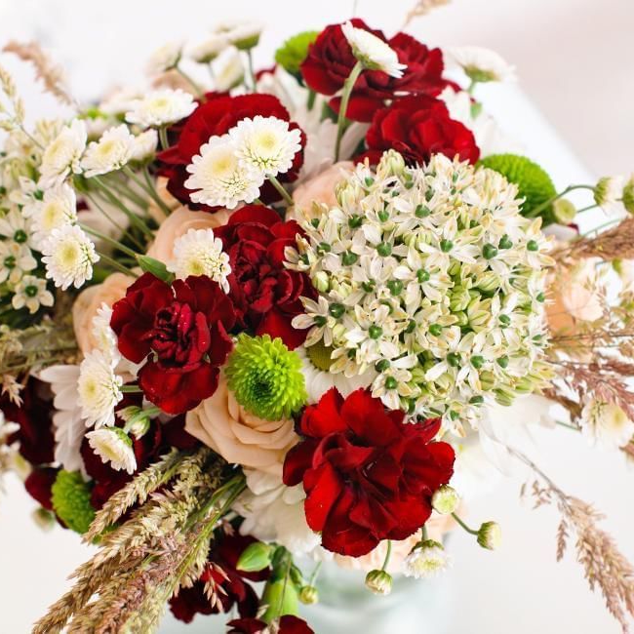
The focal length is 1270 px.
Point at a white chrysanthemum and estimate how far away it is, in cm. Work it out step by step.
Location: (66, 415)
Endpoints: (60, 366), (72, 470)
Size in pixels = √((72 - 60)² + (470 - 366)²) = 105 px
Actual size ≈ 4.9 cm
Depth = focal length × actual size / size in pixels = 1270 × 4.9 / 105 = 59.3 cm
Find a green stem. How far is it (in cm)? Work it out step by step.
Location: (345, 106)
Endpoints: (335, 161), (358, 61)
Size in pixels = √((358 - 335)² + (161 - 61)²) = 103 px
Actual size ≈ 4.7 cm
Depth = focal length × actual size / size in pixels = 1270 × 4.7 / 103 = 58.0 cm
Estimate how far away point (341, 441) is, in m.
0.513
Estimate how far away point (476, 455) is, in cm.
58.6
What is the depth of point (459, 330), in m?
0.524
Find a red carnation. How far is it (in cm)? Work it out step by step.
Location: (365, 471)
Endpoints: (302, 416), (423, 522)
Size in pixels = √((423 - 302)² + (522 - 416)²) = 161 px
Actual size ≈ 6.5 cm
Depth = focal length × actual size / size in pixels = 1270 × 6.5 / 161 = 51.3 cm
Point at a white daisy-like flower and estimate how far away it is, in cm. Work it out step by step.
Location: (99, 388)
Endpoints: (98, 350), (99, 425)
Size in pixels = √((99 - 98)² + (425 - 350)²) = 75 px
Actual size ≈ 3.2 cm
Depth = focal length × actual size / size in pixels = 1270 × 3.2 / 75 = 54.2 cm
